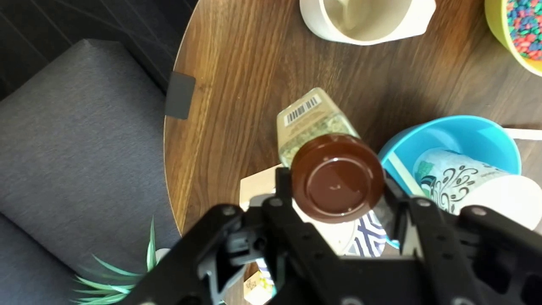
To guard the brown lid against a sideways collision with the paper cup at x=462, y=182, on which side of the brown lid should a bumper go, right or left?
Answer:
right
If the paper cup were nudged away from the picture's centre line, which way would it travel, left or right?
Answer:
right
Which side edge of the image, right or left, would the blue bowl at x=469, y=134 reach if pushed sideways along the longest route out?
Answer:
left
